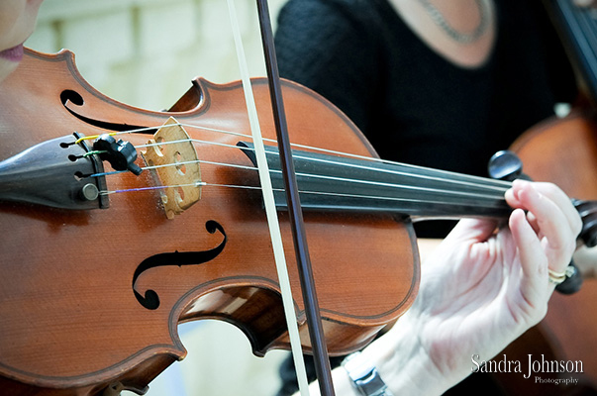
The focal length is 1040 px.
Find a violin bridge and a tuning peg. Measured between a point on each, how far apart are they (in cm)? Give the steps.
Violin bridge: pixel (174, 167), depth ~ 44.9 cm
Tuning peg: pixel (506, 166), depth ~ 62.2 cm
Difference in the image plane ~ 17.7 cm
Depth difference = 62.2 - 44.9 = 17.3 cm
Distance = sqrt(difference in the image plane**2 + depth difference**2) = sqrt(17.7**2 + 17.3**2) = 24.8 cm
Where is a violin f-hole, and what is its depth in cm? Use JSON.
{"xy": [177, 261], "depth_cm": 44.3}
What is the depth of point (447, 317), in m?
0.583
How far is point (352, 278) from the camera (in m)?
0.502
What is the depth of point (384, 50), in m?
0.699
